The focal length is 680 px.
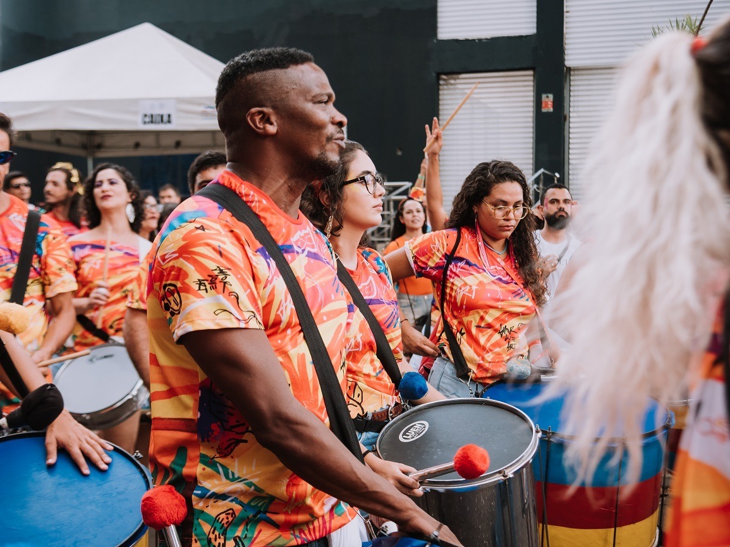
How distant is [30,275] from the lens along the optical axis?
3622 mm

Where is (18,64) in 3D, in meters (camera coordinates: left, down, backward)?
(6.52, -3.94, -12.99)

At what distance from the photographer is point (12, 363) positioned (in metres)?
2.39

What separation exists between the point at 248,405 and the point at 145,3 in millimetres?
12732

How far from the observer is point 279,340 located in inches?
60.0

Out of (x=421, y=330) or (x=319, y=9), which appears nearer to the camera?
(x=421, y=330)

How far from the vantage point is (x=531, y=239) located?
159 inches

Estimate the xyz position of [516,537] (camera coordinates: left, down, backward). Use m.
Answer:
(-0.47, 0.82, -2.12)

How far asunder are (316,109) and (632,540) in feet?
8.17

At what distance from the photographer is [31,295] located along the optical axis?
12.1 ft

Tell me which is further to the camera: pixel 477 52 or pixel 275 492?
pixel 477 52

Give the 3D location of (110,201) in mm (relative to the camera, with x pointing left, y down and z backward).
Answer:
(1802, -507, -4870)

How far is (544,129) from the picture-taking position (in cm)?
1096

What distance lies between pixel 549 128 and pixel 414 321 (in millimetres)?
5776

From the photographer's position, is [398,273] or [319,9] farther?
[319,9]

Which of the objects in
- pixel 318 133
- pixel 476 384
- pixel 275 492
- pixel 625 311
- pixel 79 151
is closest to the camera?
pixel 625 311

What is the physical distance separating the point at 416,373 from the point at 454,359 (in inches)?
40.6

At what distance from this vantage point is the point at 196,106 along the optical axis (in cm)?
680

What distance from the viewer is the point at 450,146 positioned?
38.0 ft

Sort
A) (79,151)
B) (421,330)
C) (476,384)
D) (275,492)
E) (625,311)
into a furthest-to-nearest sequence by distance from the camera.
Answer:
(79,151) > (421,330) > (476,384) > (275,492) > (625,311)

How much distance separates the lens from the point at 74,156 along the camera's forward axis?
1276cm

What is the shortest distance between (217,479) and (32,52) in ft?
44.7

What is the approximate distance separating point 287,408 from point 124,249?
3.73 m
